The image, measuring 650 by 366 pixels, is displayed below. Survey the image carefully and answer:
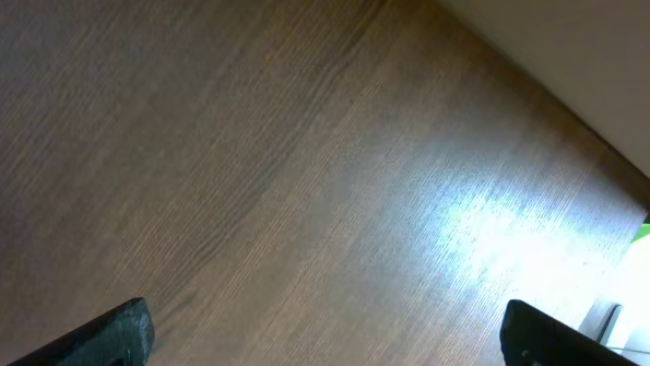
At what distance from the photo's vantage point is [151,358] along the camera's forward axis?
0.326 metres

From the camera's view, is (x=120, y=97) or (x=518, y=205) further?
(x=518, y=205)

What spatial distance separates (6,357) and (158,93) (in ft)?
0.875

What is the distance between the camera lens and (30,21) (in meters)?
0.304

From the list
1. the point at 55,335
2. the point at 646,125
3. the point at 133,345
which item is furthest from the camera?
the point at 646,125

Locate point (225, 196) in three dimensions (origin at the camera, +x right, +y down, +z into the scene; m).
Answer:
(-0.093, 0.012, 0.332)

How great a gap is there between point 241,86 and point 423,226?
226mm

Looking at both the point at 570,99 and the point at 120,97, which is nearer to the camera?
the point at 120,97

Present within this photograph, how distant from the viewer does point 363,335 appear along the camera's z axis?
0.356 metres

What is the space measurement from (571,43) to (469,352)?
0.320m

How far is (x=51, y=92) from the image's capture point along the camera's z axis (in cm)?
30.8

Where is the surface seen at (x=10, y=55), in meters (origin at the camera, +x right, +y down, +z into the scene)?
(-0.267, -0.109, 0.302)

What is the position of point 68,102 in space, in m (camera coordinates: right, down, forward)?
(-0.224, -0.071, 0.310)

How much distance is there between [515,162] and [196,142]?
12.85 inches

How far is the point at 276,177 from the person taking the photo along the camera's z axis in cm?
33.9

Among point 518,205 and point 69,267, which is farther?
point 518,205

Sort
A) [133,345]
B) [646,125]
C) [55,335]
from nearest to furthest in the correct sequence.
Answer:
1. [133,345]
2. [55,335]
3. [646,125]

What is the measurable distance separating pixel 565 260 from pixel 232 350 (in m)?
0.369

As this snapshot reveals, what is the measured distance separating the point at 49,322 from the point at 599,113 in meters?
0.568

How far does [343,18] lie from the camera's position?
34.4cm

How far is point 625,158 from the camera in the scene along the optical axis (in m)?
0.397

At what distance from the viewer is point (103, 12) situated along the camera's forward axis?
312 millimetres

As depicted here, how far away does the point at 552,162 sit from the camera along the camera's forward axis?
1.259 ft
